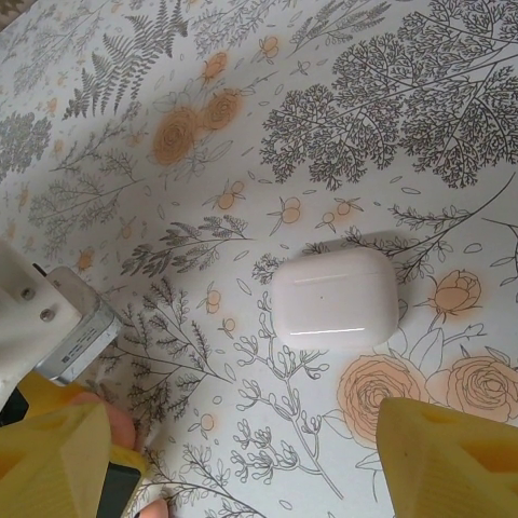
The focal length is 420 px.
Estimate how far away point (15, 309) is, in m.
0.182
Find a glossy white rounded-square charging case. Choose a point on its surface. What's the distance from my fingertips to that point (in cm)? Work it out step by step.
Where the fingertips would meet: at (243, 419), depth ≈ 9.3 cm
Glossy white rounded-square charging case: at (334, 300), depth ≈ 18.6 cm
Ahead = object depth - fingertip depth = 18.6 - 9.3 = 9.3 cm
Right of the fingertips ≈ 4.1 cm
Down from the fingertips ≈ -1.7 cm
Total distance = √(ahead² + right² + down²) = √(9.3² + 4.1² + (-1.7)²) = 10.3 cm
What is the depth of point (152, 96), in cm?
33.1
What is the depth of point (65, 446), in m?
0.073
